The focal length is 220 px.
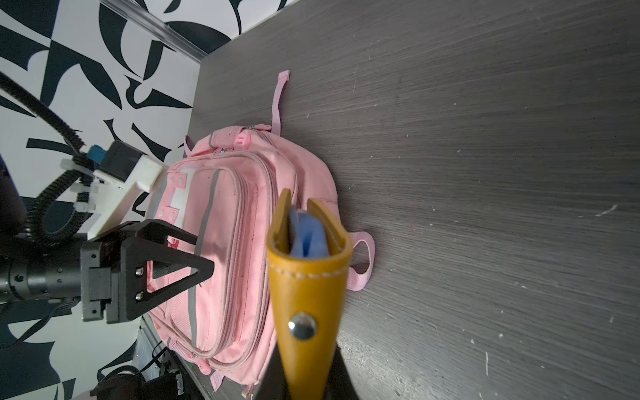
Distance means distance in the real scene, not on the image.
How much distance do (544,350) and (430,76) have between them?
9.75 inches

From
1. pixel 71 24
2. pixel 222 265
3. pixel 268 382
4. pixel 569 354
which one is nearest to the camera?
pixel 268 382

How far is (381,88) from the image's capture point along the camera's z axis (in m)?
0.28

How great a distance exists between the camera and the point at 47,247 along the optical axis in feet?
0.65

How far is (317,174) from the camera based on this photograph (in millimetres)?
277

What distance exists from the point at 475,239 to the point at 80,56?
0.84 m

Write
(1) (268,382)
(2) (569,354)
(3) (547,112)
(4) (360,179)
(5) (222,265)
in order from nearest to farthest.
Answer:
(1) (268,382)
(2) (569,354)
(3) (547,112)
(5) (222,265)
(4) (360,179)

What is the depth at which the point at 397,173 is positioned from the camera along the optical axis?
0.25 meters

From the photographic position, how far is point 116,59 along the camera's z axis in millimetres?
575

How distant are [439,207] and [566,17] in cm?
17.1

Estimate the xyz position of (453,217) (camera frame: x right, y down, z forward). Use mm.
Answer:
(139, 15, 213)

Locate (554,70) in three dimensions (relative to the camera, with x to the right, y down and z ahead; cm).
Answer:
(20.2, -10.0, 18.3)

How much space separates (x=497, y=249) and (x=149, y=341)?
31.77 inches

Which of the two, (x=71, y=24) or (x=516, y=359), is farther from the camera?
(x=71, y=24)

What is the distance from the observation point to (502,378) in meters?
0.18

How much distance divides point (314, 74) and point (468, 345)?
374 mm

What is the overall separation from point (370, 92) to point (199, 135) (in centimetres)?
50.2

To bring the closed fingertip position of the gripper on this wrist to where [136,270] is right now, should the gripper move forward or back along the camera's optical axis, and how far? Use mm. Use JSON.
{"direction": "forward", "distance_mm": 99}

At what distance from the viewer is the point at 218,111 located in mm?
567

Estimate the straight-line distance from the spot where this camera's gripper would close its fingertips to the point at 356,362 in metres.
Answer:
0.21

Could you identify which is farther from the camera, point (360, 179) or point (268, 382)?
point (360, 179)

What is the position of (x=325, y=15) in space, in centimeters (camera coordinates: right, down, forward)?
(3.0, -28.5, 36.8)

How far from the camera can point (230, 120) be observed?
0.52 meters

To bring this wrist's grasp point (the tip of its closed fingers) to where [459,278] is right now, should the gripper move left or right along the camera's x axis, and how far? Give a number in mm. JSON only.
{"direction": "right", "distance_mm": 140}

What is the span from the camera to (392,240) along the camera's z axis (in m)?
0.25

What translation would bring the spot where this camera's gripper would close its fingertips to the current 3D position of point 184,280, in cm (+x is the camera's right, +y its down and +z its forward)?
(-12.0, 2.3, 12.9)

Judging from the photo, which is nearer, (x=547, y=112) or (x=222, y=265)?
(x=547, y=112)
